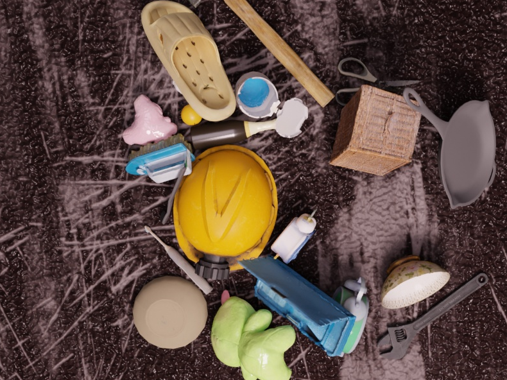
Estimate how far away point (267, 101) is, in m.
1.044
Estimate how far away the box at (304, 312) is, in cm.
109.4
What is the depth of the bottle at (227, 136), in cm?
113.6
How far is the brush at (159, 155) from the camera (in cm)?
112.0
